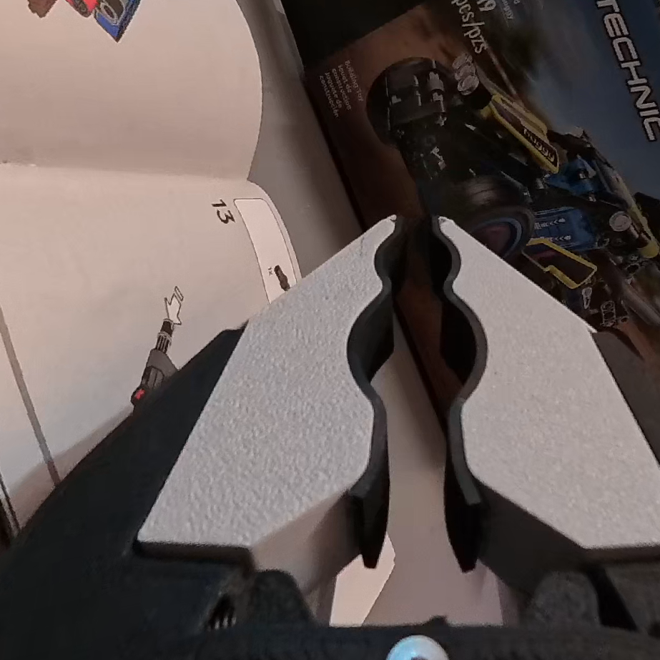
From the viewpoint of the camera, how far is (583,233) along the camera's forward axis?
21.4cm

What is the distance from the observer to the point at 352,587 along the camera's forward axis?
6.87 inches

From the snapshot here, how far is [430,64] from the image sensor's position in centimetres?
22.5

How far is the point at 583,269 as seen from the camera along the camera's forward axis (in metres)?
0.22

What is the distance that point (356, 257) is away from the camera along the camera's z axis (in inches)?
4.44

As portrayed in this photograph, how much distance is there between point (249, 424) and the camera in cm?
8.2

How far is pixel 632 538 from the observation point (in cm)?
6.2

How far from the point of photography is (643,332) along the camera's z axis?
21.3 centimetres
